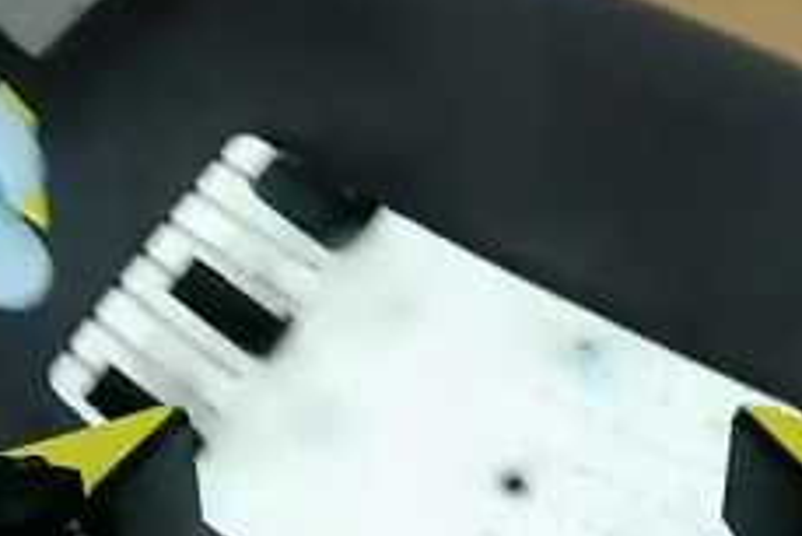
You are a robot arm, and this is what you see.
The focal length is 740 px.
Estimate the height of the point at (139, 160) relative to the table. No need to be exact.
~0.00 metres
